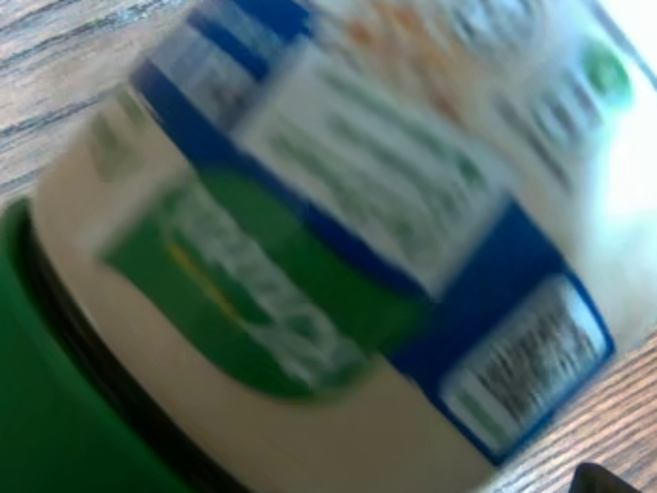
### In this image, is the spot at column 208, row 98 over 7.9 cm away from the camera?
Nope.

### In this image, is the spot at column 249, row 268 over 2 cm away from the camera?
Yep.

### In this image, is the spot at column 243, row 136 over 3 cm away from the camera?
Yep.

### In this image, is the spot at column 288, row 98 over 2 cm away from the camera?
Yep.

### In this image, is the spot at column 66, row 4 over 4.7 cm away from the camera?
Yep.

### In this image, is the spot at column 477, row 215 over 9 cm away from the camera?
Nope.

